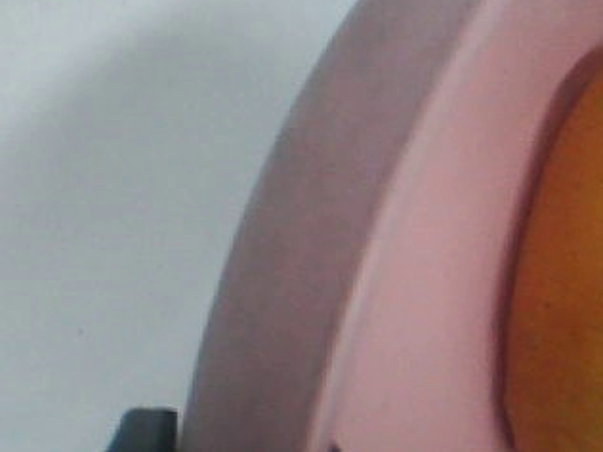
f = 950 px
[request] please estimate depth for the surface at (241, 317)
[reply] roughly 0.094 m
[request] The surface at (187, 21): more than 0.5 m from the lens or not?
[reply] no
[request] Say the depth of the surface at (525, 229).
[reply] roughly 0.170 m
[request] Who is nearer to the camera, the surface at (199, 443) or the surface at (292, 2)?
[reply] the surface at (199, 443)
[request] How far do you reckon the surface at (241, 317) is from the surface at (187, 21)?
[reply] roughly 0.221 m
